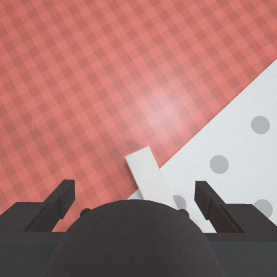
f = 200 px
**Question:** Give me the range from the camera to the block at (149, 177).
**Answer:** 17.8 cm

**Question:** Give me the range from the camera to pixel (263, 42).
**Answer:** 21.4 cm

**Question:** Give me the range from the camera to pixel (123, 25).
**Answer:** 22.3 cm

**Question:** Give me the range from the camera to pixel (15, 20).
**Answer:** 22.9 cm

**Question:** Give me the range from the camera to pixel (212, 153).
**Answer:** 20.2 cm

